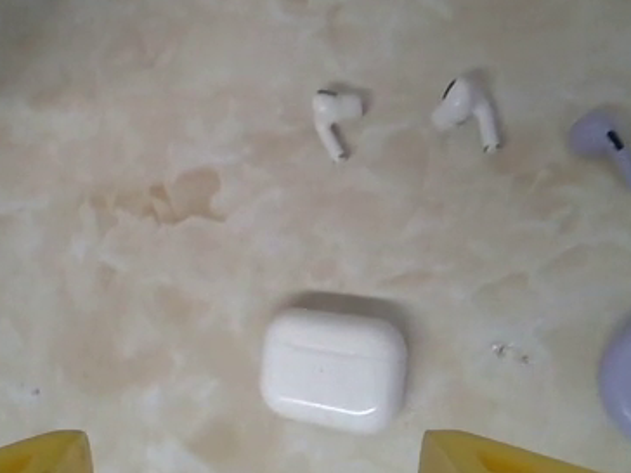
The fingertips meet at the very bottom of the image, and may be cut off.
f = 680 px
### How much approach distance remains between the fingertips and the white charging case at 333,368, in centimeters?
14.2 cm.

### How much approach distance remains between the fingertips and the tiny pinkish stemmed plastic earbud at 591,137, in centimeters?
16.9 cm.

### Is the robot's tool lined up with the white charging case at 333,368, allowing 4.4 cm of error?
No.

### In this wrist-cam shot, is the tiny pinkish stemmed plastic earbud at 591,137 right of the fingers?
Yes.

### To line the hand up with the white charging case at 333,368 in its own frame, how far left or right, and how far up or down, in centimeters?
Right: 3.2 cm, down: 9.9 cm.

